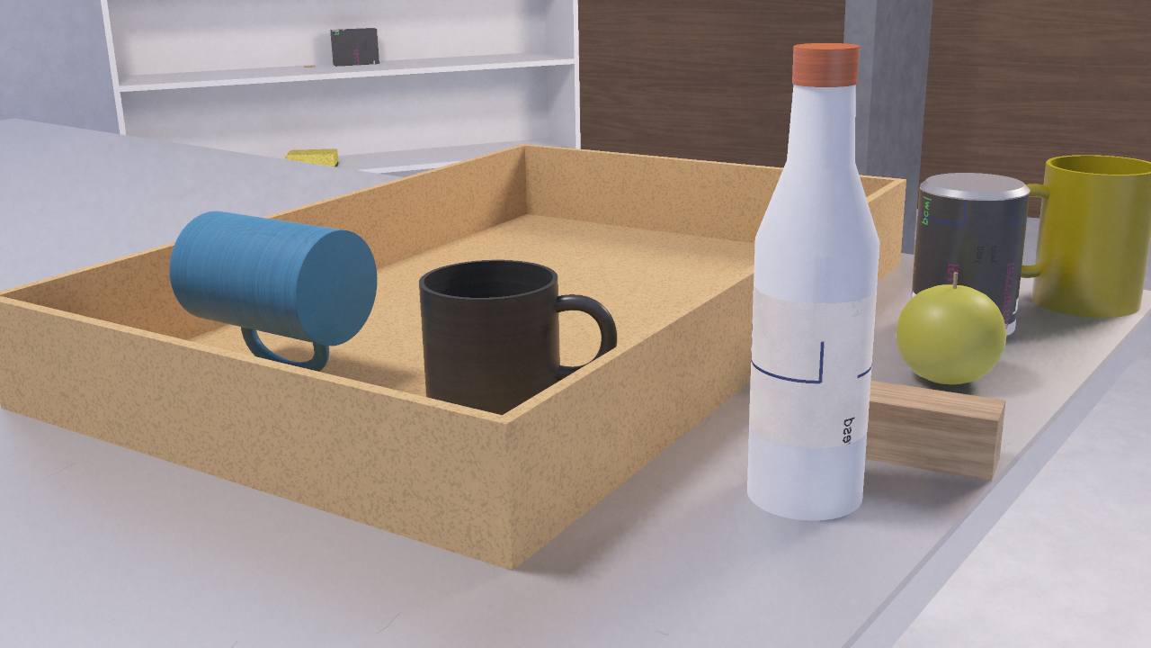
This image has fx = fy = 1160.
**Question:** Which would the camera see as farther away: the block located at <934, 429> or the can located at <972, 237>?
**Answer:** the can

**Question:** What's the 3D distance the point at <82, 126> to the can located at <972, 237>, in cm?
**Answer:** 369.6 cm

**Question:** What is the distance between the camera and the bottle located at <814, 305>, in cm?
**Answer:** 55.1 cm

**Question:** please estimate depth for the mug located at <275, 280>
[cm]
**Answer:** 70.3 cm

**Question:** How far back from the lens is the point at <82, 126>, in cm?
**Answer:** 389.7 cm

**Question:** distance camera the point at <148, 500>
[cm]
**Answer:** 62.2 cm

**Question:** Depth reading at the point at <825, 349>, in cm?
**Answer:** 55.8 cm

